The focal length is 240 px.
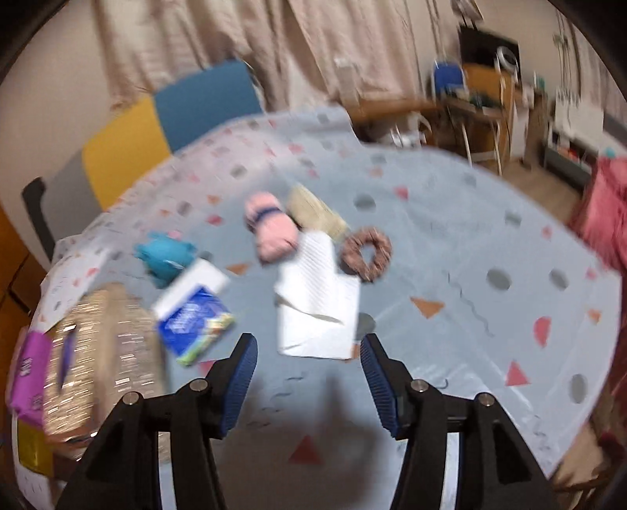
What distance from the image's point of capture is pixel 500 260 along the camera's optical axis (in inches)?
8.51

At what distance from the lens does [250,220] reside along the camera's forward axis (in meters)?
0.322

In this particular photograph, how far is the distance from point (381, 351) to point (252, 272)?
8.59 inches

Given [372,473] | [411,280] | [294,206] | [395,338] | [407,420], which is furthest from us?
[294,206]

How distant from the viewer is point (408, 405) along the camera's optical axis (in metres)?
0.069

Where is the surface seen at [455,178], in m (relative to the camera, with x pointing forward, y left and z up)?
(0.340, -0.258, 0.168)

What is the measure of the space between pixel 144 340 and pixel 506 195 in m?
0.550

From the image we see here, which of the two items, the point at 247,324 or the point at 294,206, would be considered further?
the point at 294,206

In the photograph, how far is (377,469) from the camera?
4.93 inches

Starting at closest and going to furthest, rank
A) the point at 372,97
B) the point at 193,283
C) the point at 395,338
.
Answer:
the point at 395,338
the point at 193,283
the point at 372,97

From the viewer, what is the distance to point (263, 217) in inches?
11.93

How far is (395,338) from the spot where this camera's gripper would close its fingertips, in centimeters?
10.2

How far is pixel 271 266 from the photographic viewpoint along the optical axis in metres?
0.292

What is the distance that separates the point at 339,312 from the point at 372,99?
3.364ft

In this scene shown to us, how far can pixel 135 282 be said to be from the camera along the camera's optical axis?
0.340 meters

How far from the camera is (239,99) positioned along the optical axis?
0.695 metres

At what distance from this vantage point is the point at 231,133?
0.616 m

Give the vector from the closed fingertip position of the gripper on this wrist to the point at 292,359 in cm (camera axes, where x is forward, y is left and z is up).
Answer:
(7.6, 1.5, -3.9)

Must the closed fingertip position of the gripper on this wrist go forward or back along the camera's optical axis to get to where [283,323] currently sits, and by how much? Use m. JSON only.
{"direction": "forward", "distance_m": 0.101}

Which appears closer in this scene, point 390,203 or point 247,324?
point 247,324

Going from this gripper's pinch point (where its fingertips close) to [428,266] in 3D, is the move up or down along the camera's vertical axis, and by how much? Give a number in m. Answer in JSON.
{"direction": "up", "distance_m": 0.045}

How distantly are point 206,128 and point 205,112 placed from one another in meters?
0.070

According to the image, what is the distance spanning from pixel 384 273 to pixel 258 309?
13.9 centimetres

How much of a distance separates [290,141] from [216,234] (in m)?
0.365

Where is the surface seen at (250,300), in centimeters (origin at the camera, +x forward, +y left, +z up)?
(26.3, 6.4, -3.0)

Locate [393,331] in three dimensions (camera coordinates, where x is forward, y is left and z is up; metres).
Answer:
(0.201, -0.076, -0.051)

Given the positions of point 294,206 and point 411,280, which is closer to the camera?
point 411,280
